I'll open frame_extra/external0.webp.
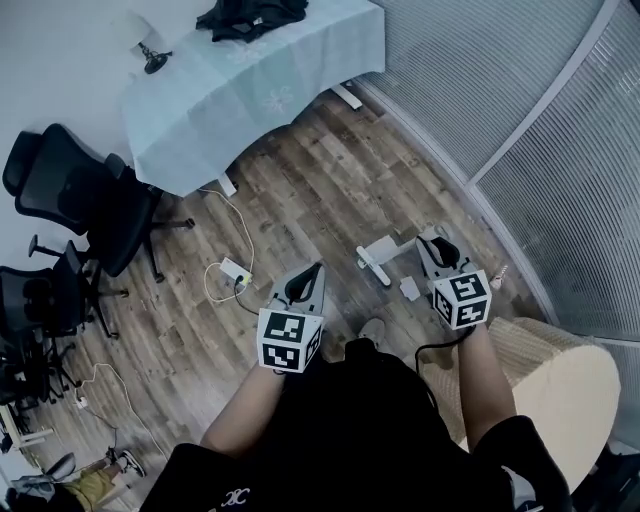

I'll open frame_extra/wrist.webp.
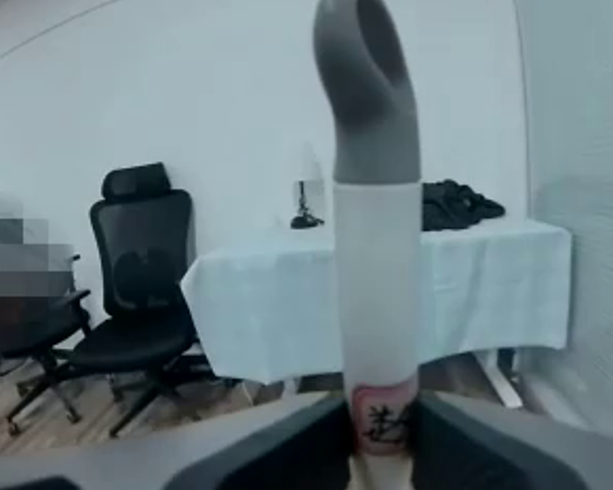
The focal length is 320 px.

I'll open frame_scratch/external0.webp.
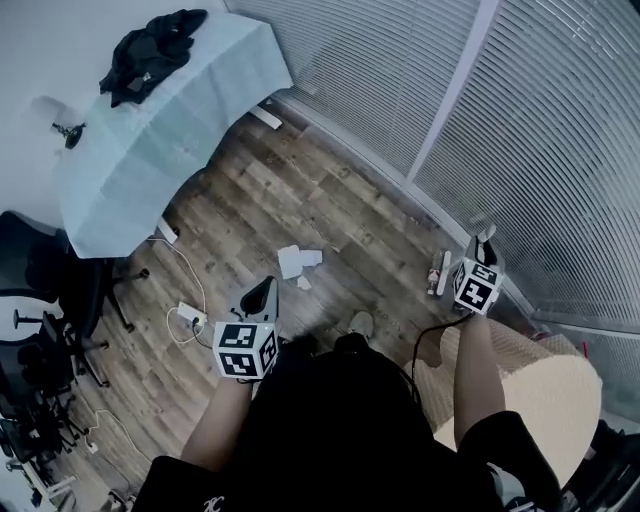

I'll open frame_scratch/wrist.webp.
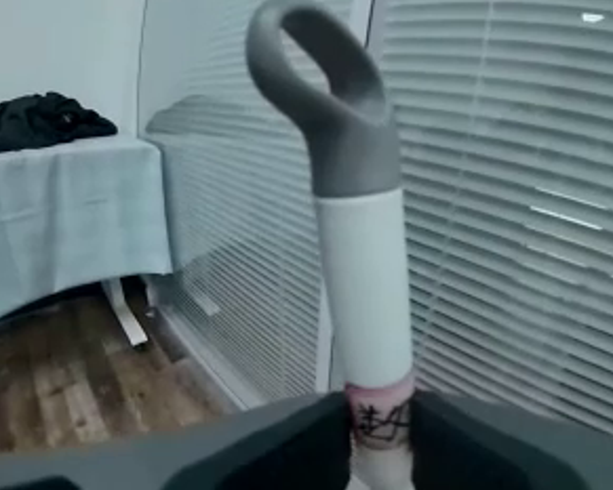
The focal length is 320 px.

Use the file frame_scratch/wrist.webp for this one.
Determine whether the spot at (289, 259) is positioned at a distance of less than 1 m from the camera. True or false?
True

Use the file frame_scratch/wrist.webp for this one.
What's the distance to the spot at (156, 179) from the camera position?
1.012 m or so.

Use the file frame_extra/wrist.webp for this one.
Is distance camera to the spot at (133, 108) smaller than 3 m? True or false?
True

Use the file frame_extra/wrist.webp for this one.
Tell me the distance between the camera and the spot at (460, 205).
1.017 m or so.

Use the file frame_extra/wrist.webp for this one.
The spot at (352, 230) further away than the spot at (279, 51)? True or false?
False

